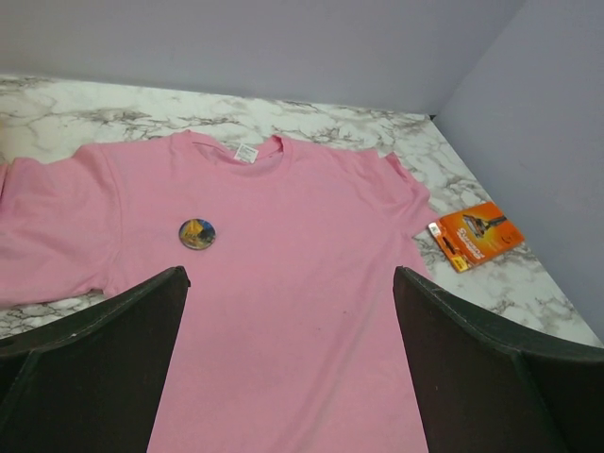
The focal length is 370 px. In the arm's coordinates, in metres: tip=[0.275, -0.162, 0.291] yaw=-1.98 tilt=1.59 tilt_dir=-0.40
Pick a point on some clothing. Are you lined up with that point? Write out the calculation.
Clothing: pixel (288, 362)
Going straight down, the gripper lands at: (192, 432)
Gap right in the picture ≈ 0.091 m
Gap up in the picture ≈ 0.077 m
Picture right, in the arm's axes = (cos(yaw), sin(yaw)) = (cos(-1.98), sin(-1.98)) = (-0.398, -0.917)
Picture up, in the arm's axes = (-sin(yaw), cos(yaw)) = (0.917, -0.398)
Move = gap right × picture right + gap up × picture up = 0.091 × (-0.398, -0.917) + 0.077 × (0.917, -0.398) = (0.034, -0.114) m
Goal = tip + move = (0.275, -0.162) + (0.034, -0.114) = (0.309, -0.276) m
Length of the move = √(0.034² + (-0.114)²) = 0.119 m
Lined up (within 0.02 m)? 0.119 ≥ 0.02, so no
